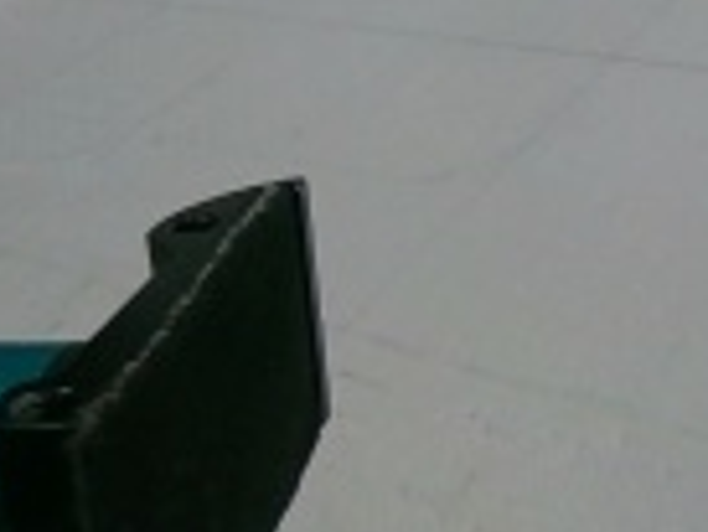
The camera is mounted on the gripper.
For my depth test, please say which of the point at (250, 266) and the point at (483, 136) is the farther object. Answer in JSON.
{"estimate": "point at (483, 136)"}
Which of these two is further from the camera: the point at (395, 178), the point at (684, 266)? Answer in JSON.
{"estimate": "point at (395, 178)"}
How far does the camera sit from the point at (374, 457)? Answer in millimeters. Answer in JSON.
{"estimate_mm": 226}
How far is it from the point at (395, 178) over to the point at (374, 457)? Answer in millimeters. Answer in JSON.
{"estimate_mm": 99}
Depth-wise, how much farther is the point at (219, 12) than the point at (705, 193)? Answer in millimeters. Answer in JSON.
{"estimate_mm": 174}
What's the distance between the point at (684, 266) and the point at (219, 12)? Answer in millimeters. Answer in JSON.
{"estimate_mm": 244}
